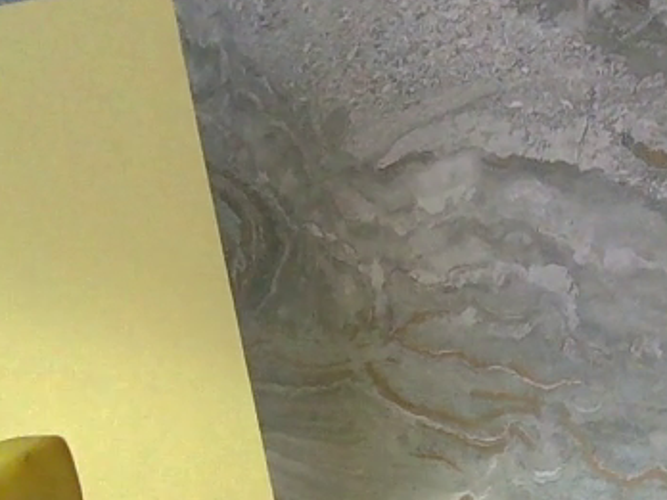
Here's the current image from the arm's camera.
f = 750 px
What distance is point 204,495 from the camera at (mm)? 183 millimeters or so.
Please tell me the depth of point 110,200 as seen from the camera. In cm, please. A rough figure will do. Maybe 19 centimeters.
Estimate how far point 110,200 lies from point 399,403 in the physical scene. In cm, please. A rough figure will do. Around 10 centimeters.
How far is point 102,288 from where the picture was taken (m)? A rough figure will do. Its depth is about 0.19 meters.
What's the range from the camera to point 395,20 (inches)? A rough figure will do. The camera is 9 inches from point 395,20.
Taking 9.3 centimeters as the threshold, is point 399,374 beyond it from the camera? yes
